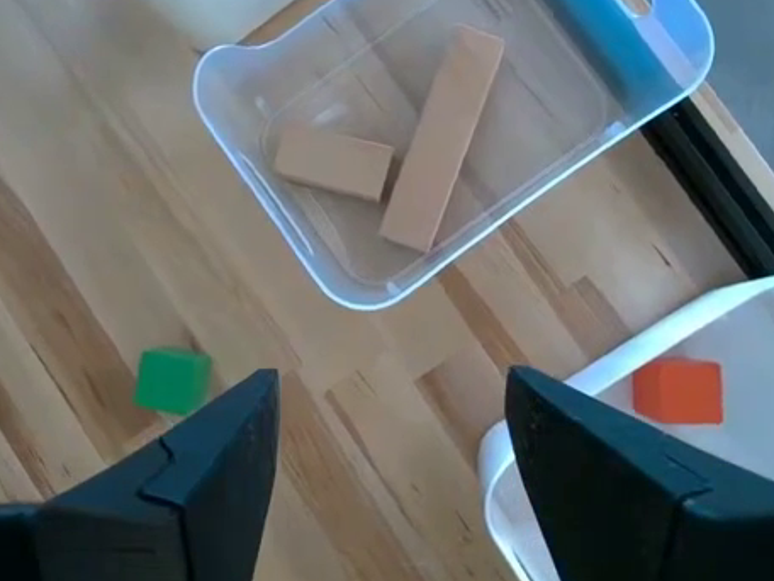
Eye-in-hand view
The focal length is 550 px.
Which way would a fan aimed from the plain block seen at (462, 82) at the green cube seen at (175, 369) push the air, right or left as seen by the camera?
left
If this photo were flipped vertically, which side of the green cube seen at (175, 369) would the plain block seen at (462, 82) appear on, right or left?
right
